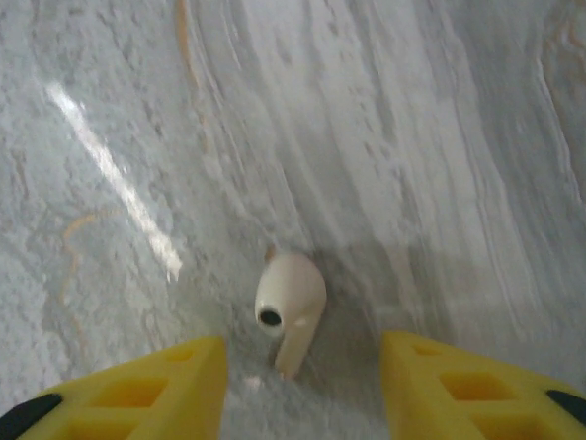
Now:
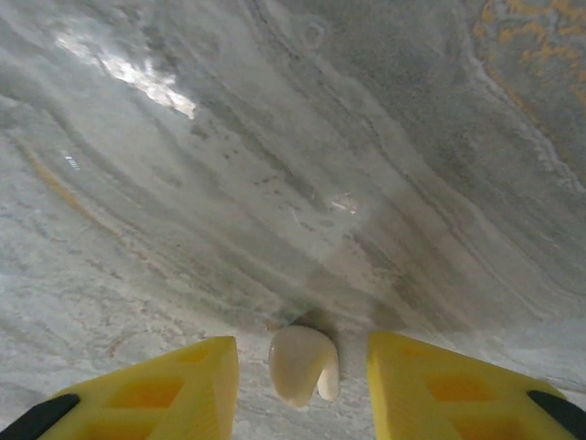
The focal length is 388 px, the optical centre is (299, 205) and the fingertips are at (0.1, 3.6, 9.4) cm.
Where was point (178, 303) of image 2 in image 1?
[195, 187]
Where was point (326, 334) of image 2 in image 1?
[324, 277]
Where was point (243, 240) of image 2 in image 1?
[306, 141]
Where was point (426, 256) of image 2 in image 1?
[448, 221]
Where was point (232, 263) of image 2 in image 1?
[281, 162]
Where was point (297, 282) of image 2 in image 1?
[327, 208]
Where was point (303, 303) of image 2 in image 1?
[319, 236]
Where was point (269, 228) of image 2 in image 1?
[335, 137]
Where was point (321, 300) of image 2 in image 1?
[338, 240]
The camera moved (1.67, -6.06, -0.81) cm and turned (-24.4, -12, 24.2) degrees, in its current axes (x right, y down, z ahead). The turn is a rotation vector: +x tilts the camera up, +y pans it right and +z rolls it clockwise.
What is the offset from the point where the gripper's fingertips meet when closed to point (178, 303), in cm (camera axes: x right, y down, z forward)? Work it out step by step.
Same point in image 1: (195, 187)
Lens distortion: small
With the camera's turn undone = (195, 187) rotated by (24.4, 12, -24.2) degrees = (237, 48)
Parallax in y = 48 - 303 = -255 px
Pixels from centre = 48 - 205 = -157 px
Depth = (focal length · move down - pixels from centre · move ahead) / parallax = (388 · (-6.06) - (-157) · (-0.81)) / (-255) = (-2351.28 - 127.17) / (-255) = -2478.45 / (-255) = 9.7 cm
Right of the camera = (x - centre x) · depth / focal length = (178 - 299) · 9.7 / 388 = -3.0 cm
Down from the camera = (y - centre y) · depth / focal length = (303 - 205) · 9.7 / 388 = 2.4 cm
Offset = (right, down, depth) - fingertips = (-3.0, 2.4, 9.7) - (0.1, 3.6, 9.4) = (-3.1, -1.2, 0.3) cm
Between the fingers? maybe
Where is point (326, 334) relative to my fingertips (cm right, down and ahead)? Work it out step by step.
Same point in image 1: (324, 277)
Lens distortion: small
With the camera's turn undone = (324, 277) rotated by (24.4, 12, -24.2) degrees = (401, 77)
Parallax in y = 77 - 334 = -257 px
Pixels from centre = 77 - 205 = -128 px
Depth = (focal length · move down - pixels from centre · move ahead) / parallax = (388 · (-6.06) - (-128) · (-0.81)) / (-257) = (-2351.28 - 103.68) / (-257) = -2454.96 / (-257) = 9.6 cm
Right of the camera = (x - centre x) · depth / focal length = (326 - 299) · 9.6 / 388 = 0.7 cm
Down from the camera = (y - centre y) · depth / focal length = (334 - 205) · 9.6 / 388 = 3.2 cm
Offset = (right, down, depth) - fingertips = (0.7, 3.2, 9.6) - (0.1, 3.6, 9.4) = (0.6, -0.4, 0.2) cm
Between the fingers? yes
